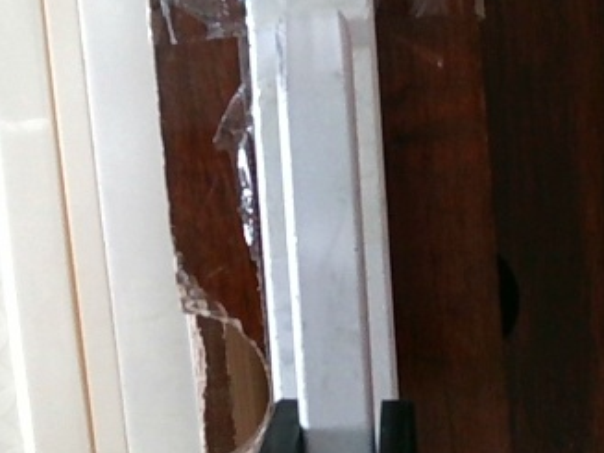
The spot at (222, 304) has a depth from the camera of 7.3 in.
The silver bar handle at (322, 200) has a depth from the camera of 5.7 in.
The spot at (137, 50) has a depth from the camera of 9.9 in.
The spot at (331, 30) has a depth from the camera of 5.7 in.
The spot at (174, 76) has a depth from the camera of 7.0 in.
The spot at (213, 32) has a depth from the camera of 6.9 in.
